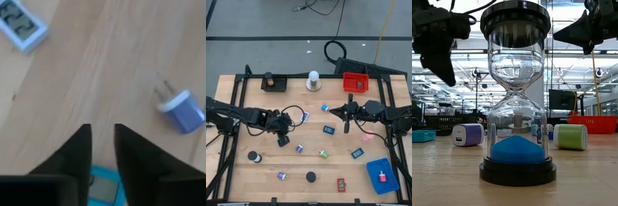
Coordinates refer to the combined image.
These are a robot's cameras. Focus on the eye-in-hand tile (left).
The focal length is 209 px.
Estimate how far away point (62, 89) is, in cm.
21.3
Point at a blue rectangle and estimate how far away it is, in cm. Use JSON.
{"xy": [103, 185], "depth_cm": 18.9}
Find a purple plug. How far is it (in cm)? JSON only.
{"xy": [182, 107], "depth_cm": 19.0}
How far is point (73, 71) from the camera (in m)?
0.217
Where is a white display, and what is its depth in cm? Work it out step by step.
Pixel: (14, 28)
Opposite edges: (3, 32), (27, 9)
Apparent size = sqrt((27 - 3)^2 + (32 - 9)^2) = 33 px
Real size: about 3.4 cm
Distance from the camera = focal length * real size / apparent size = 209 * 3.4 / 33 = 21.5 cm
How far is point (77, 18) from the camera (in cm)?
22.7
